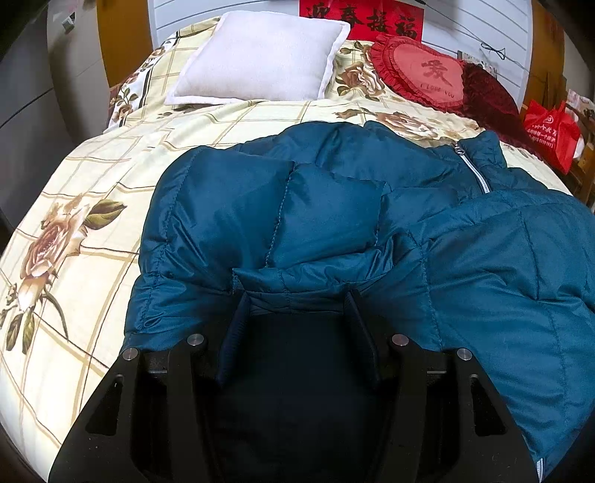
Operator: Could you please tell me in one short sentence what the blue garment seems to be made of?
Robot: It seems to be made of a smooth, padded synthetic fabric.
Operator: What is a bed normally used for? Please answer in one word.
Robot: Sleeping
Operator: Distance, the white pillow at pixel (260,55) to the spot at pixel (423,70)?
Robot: 58.4 centimetres
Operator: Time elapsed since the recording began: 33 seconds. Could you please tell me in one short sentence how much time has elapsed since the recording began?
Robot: 33 seconds have elapsed since the recording began.
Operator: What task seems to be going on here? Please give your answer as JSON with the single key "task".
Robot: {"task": "folding or handling a jacket on a bed"}
